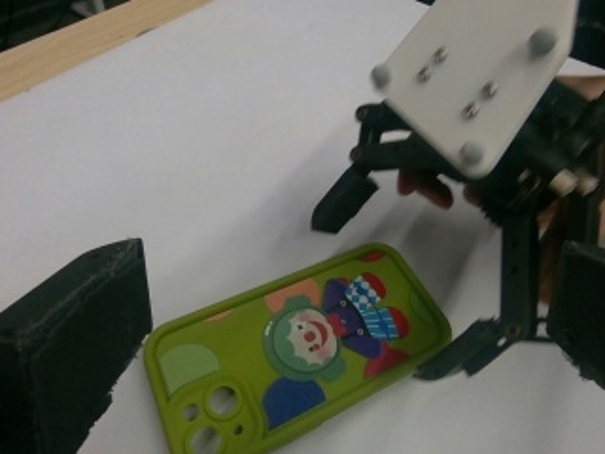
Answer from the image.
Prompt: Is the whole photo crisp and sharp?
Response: No, the photo is somewhat soft and grainy, with some blur.

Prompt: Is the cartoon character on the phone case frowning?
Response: No, the cartoon character on the phone case is smiling.

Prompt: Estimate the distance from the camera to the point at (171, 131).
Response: Around 31.2 cm

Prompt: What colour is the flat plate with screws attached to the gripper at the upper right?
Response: The plate is white.

